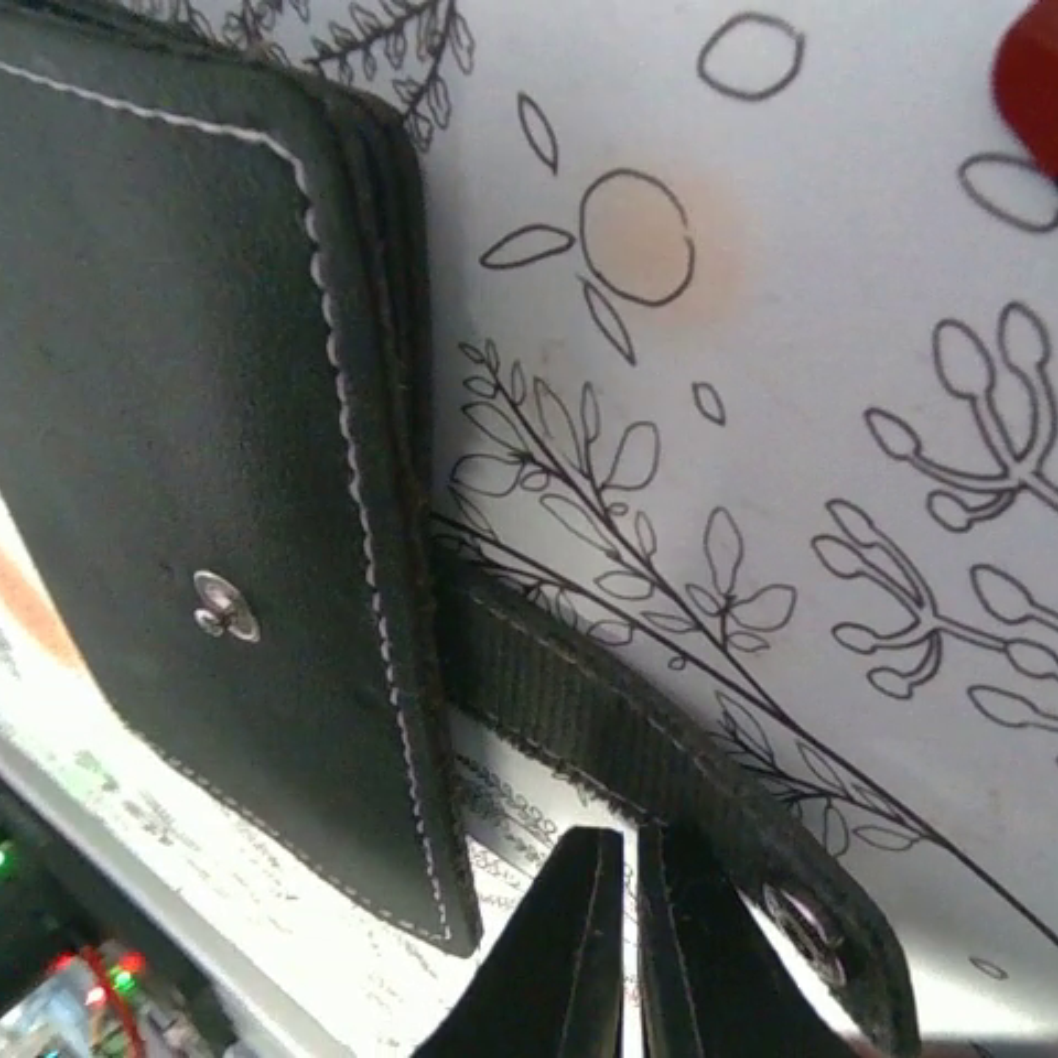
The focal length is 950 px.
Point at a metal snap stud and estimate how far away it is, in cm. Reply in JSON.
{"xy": [799, 920], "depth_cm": 8.5}
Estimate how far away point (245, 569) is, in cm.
9.0
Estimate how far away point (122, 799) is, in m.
0.257
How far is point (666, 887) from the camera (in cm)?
7.7
